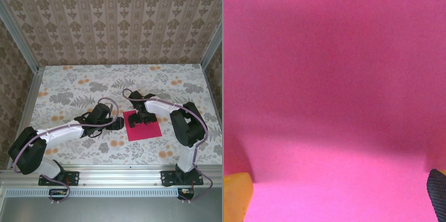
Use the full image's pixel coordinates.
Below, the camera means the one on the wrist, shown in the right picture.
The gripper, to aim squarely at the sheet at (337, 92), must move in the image up.
